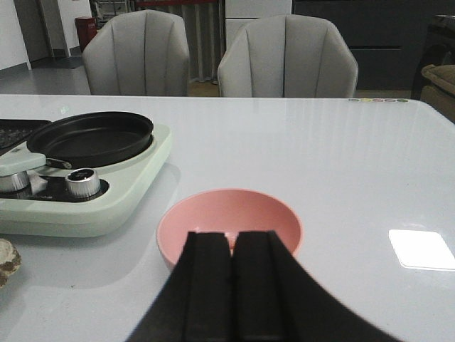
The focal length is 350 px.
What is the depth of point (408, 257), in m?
0.367
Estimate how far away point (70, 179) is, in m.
0.371
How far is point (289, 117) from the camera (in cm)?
76.1
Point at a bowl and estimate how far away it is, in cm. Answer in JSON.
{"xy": [229, 211], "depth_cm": 38.3}
